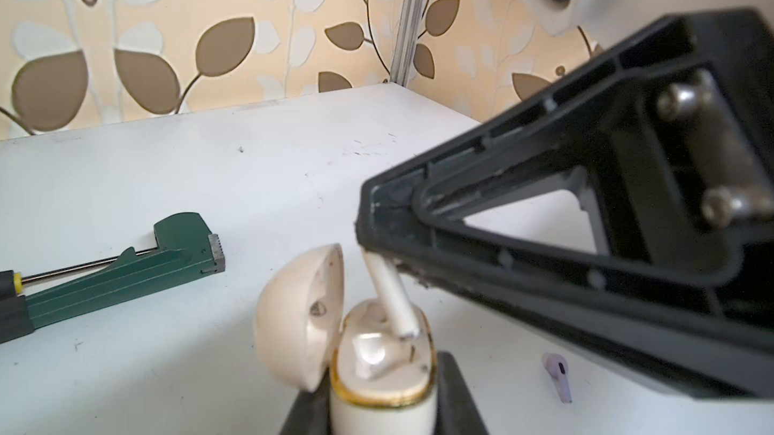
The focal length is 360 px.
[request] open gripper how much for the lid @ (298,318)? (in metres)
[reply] 0.018
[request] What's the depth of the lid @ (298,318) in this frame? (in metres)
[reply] 0.073
